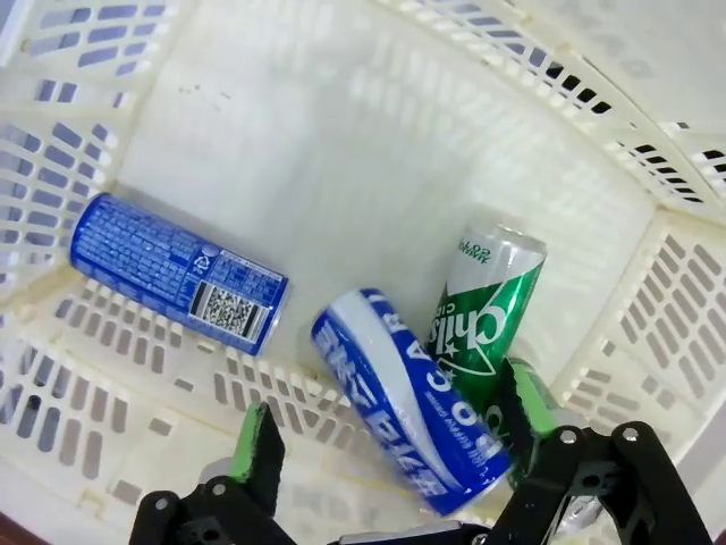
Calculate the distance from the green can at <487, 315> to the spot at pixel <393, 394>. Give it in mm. About 67mm.
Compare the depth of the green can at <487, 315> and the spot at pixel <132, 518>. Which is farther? It would be the green can at <487, 315>.
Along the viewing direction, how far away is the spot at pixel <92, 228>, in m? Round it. Its depth is about 0.19m.
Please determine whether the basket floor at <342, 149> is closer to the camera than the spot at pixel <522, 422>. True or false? false
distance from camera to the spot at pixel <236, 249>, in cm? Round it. Looks like 25cm.
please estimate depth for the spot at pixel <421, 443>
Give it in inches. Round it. Its depth is about 8in.
